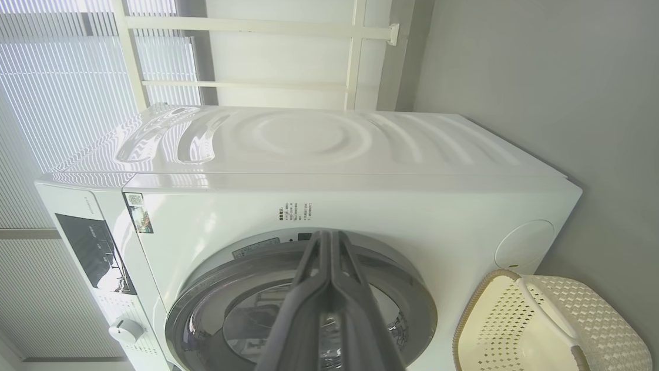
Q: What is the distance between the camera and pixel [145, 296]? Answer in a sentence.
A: Along the camera's viewing axis, pixel [145, 296] is 45.6 cm out.
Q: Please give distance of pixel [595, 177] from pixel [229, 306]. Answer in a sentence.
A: The distance separating pixel [595, 177] and pixel [229, 306] is roughly 63.6 cm.
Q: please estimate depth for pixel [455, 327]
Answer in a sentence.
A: Pixel [455, 327] sits 59.3 cm from the camera.
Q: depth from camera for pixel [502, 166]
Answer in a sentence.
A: In this image, the depth of pixel [502, 166] is roughly 52.4 cm.
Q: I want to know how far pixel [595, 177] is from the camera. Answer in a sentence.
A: The range from the camera to pixel [595, 177] is 47.0 cm.
